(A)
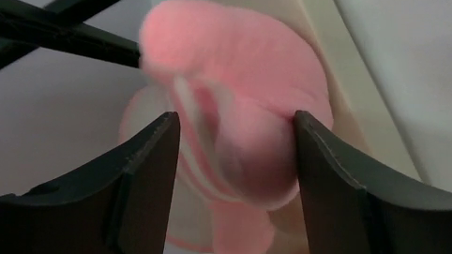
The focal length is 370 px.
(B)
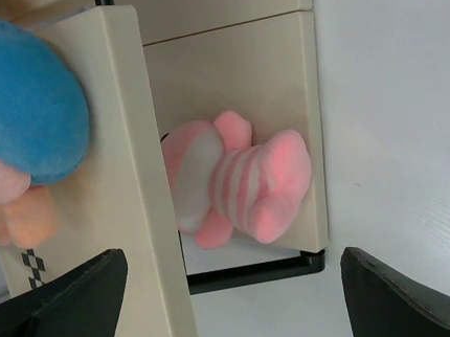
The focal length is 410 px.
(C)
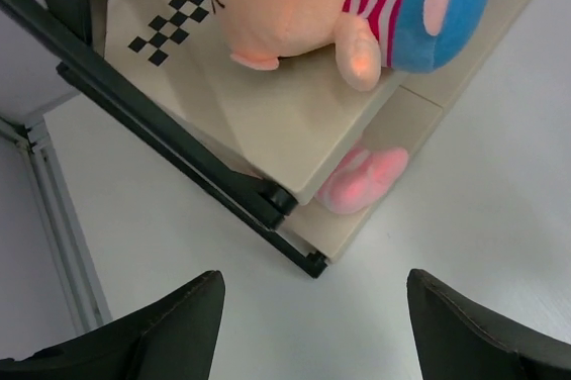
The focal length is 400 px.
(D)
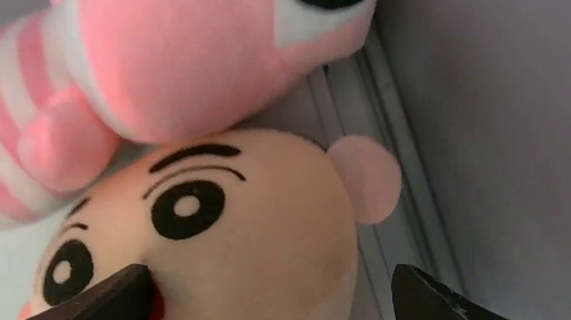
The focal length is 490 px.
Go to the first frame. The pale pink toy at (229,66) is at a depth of 14.9 centimetres.
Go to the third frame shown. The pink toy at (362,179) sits 25.0 centimetres from the gripper's fingertips.
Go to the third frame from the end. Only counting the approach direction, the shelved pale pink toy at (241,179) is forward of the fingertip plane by 17.2 centimetres.
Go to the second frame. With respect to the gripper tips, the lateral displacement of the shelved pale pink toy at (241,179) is 0.8 centimetres to the right.
